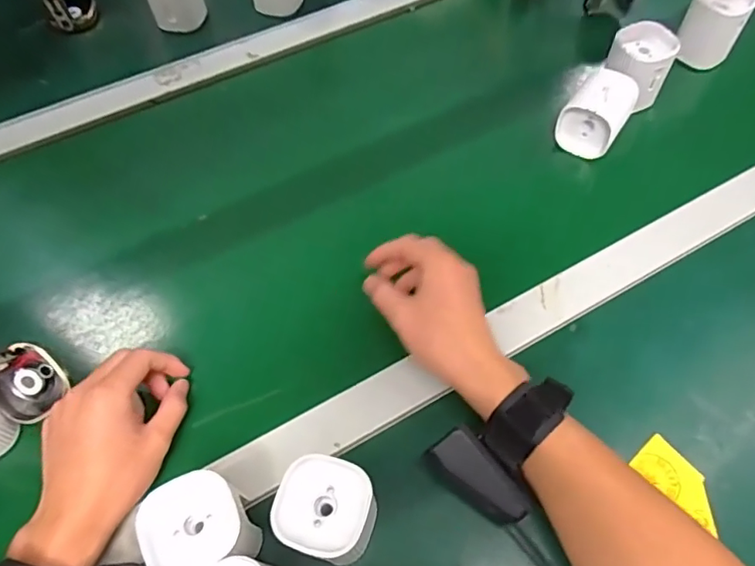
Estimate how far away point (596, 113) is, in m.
0.486
